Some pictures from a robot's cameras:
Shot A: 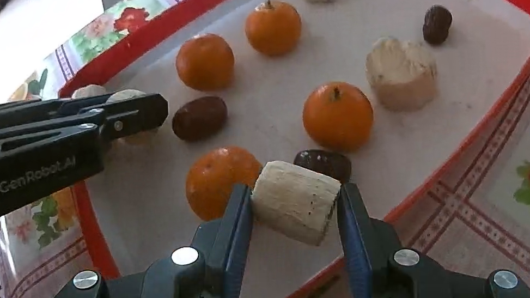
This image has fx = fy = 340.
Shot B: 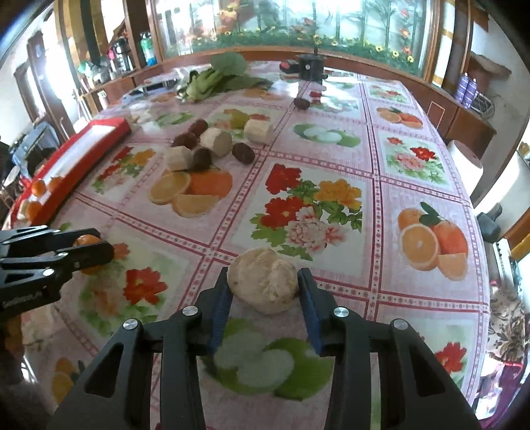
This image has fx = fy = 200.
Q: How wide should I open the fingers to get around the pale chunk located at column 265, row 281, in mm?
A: 38 millimeters
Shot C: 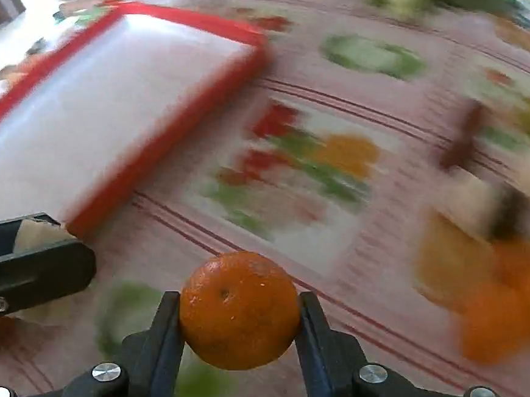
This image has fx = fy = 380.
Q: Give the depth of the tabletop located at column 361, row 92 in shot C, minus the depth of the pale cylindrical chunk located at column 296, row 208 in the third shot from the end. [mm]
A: 131 millimeters
